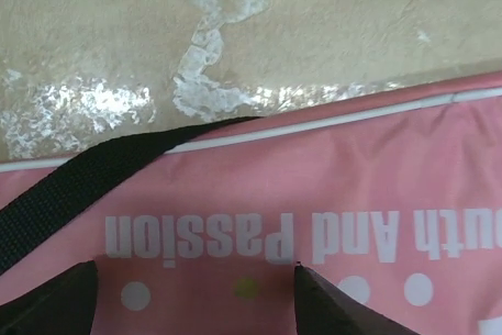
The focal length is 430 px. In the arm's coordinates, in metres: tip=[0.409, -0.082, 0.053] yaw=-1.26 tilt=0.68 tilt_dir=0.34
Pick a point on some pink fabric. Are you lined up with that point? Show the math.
Pink fabric: at (422, 210)
Spot straight below the gripper: (197, 261)
Gap right in the image ~ 0.086 m
Gap up in the image ~ 0.020 m
Image right, in the arm's axes = (cos(yaw), sin(yaw)) = (cos(-1.26), sin(-1.26)) = (0.306, -0.952)
Image up, in the arm's axes = (-sin(yaw), cos(yaw)) = (0.952, 0.306)
Move = gap right * image right + gap up * image up = 0.086 * (0.306, -0.952) + 0.020 * (0.952, 0.306) = (0.045, -0.076) m
New position = tip + move = (0.409, -0.082) + (0.045, -0.076) = (0.454, -0.158) m
Length of the move = sqrt(0.045**2 + (-0.076)**2) = 0.088 m
Lined up (within 0.02 m)? 0.088 >= 0.02, so no
